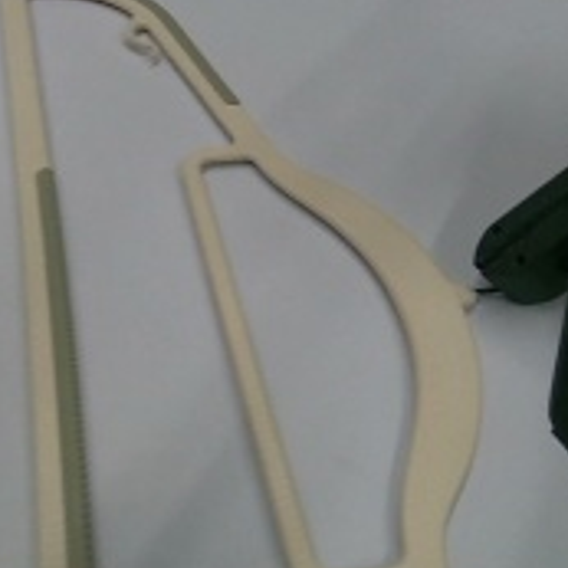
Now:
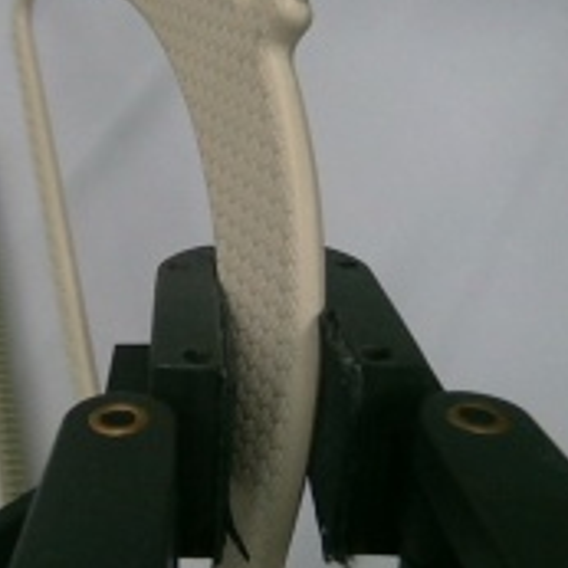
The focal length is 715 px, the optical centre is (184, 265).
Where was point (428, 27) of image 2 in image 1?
[447, 140]
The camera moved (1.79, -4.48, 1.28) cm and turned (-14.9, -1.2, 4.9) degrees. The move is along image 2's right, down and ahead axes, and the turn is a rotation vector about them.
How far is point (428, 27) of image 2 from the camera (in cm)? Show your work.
Same point in image 1: (447, 140)
Lens distortion: small
With the camera's turn undone = (447, 140) rotated by (14.9, 1.2, -4.9) degrees = (468, -93)
Parallax in y = -93 - 27 = -120 px
Pixels from centre = -93 - 265 = -358 px
Depth = (focal length · move down - pixels from centre · move ahead) / parallax = (715 · (-4.48) - (-358) · 1.28) / (-120) = (-3203.2 - (-458.24)) / (-120) = -2744.96 / (-120) = 22.9 cm
